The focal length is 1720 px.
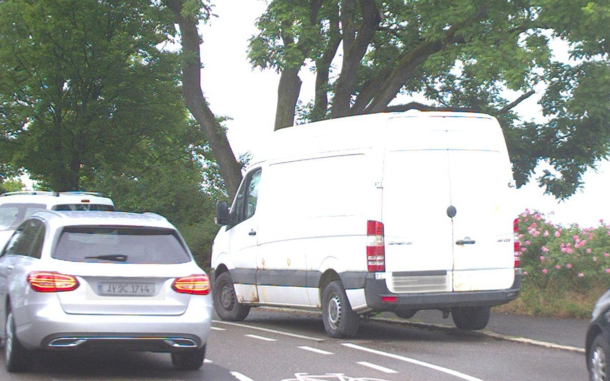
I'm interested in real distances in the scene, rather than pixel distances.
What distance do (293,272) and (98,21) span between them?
16551 millimetres

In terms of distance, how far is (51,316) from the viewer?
1430cm

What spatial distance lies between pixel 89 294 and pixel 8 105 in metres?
27.5

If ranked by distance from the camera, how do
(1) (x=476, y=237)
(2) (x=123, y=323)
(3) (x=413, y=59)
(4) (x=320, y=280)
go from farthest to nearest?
(3) (x=413, y=59)
(4) (x=320, y=280)
(1) (x=476, y=237)
(2) (x=123, y=323)

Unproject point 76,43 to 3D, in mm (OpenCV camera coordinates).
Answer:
(-4929, -3140, 37241)

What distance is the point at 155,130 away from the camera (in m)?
41.1

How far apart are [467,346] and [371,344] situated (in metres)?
1.13

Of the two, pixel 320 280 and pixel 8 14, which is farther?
pixel 8 14

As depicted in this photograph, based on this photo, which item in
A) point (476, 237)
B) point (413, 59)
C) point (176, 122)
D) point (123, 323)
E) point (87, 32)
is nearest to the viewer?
point (123, 323)

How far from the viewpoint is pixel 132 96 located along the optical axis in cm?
3836

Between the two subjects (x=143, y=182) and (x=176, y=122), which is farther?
(x=176, y=122)

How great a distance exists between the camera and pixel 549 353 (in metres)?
17.8

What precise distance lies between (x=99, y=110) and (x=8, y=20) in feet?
8.88

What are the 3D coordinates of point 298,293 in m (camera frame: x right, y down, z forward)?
(-0.07, 1.29, 21.66)

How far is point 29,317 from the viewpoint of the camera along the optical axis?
14.9 meters

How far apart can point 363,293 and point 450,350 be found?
1.60 m

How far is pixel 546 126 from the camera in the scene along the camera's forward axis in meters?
32.6

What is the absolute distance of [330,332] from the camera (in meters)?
20.7

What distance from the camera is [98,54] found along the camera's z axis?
122 feet

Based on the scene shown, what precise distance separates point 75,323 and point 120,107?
953 inches

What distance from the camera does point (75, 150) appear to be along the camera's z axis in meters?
38.1

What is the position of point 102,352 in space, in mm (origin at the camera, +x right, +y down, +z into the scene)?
(-1776, 1409, 15051)

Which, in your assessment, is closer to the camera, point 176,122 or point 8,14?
point 8,14
